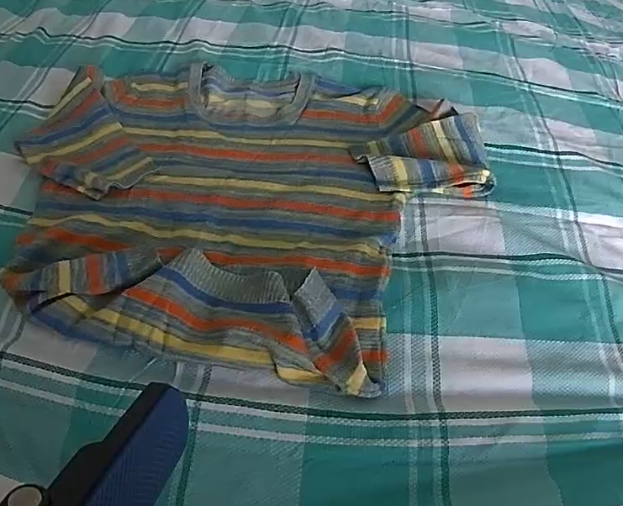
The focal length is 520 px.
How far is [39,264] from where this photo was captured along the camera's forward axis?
423 mm

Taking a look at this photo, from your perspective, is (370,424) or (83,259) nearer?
(370,424)

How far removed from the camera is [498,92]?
0.649 metres

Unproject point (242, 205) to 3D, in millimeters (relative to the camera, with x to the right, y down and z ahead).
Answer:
(-67, -45, 497)

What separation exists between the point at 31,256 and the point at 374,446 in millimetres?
339

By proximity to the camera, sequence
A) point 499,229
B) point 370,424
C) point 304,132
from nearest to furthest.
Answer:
1. point 370,424
2. point 499,229
3. point 304,132

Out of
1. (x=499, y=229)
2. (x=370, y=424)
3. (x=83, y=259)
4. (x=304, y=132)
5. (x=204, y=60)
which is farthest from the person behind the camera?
(x=204, y=60)

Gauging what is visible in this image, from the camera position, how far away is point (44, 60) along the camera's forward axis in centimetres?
64.8

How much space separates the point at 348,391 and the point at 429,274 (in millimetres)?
140

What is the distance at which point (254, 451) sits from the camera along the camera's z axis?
33.3 centimetres

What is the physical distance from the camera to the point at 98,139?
551 mm

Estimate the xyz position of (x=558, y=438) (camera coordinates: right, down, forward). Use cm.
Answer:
(17.9, 14.2, 33.7)

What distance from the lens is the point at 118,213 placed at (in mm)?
480

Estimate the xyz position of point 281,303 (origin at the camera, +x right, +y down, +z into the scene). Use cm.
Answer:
(-2.3, 3.8, 39.0)

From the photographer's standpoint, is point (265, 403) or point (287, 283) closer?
point (265, 403)

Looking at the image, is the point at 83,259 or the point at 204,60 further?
the point at 204,60

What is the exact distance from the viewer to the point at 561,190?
0.528 meters

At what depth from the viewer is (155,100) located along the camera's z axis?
0.605 metres

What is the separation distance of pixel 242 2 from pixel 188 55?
0.199 meters

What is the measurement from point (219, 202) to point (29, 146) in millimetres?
253

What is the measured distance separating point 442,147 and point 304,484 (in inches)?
15.12

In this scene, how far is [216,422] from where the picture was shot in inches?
13.61

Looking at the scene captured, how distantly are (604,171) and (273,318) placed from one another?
1.472 ft
